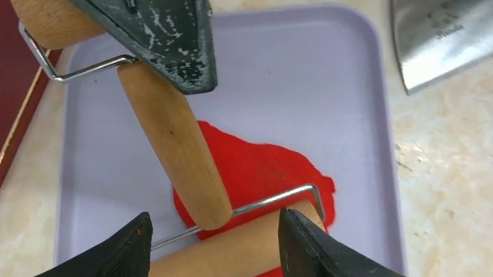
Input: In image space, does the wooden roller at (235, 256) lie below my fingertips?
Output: Yes
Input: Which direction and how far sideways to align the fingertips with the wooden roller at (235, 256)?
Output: Right by 0.9 cm
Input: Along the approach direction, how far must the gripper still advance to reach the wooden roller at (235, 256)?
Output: Roughly 1.5 cm
